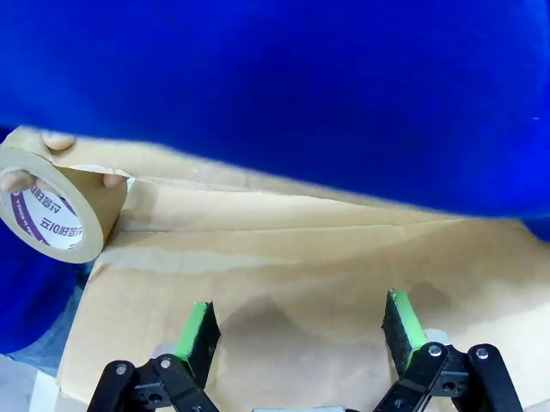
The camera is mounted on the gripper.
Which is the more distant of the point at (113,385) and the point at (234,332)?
The point at (234,332), by depth.
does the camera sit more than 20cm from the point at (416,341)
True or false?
false
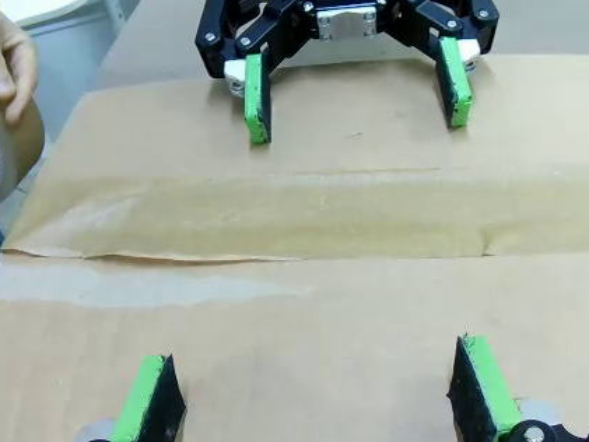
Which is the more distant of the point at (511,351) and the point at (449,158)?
The point at (449,158), by depth.
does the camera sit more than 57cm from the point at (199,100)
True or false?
false
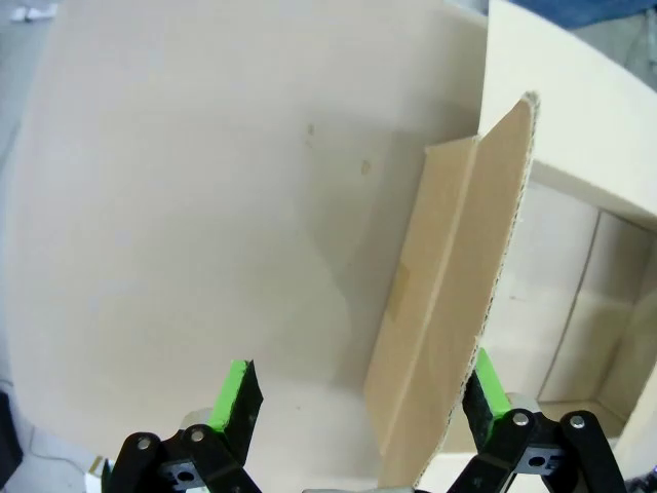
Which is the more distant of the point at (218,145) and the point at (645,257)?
The point at (645,257), by depth.
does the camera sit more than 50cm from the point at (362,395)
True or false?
false
